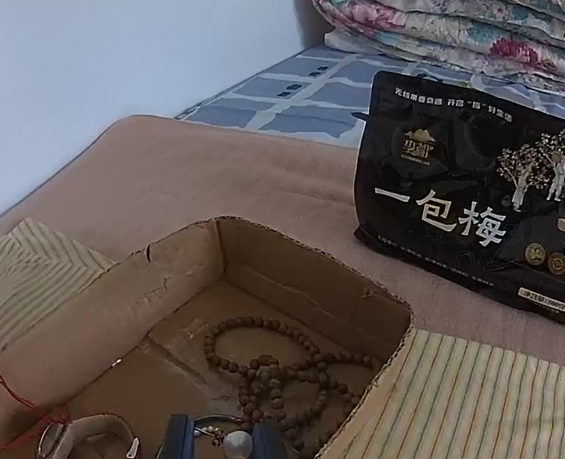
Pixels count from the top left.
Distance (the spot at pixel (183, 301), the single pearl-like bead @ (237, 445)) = 8.8in.
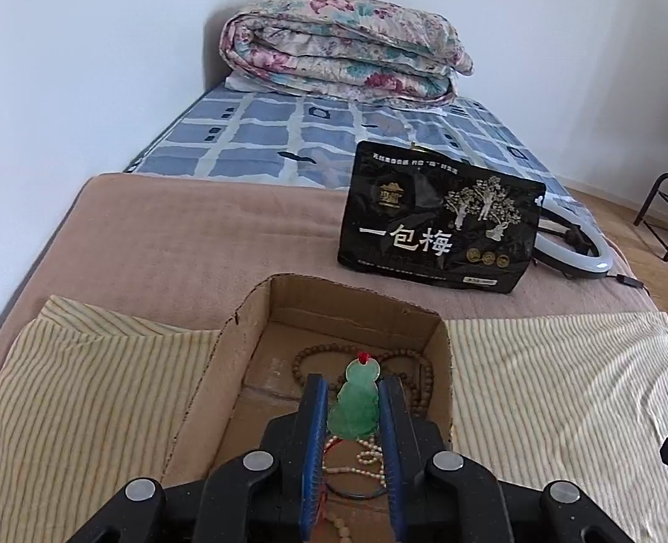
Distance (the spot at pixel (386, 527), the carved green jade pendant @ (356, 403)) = 7.3in.
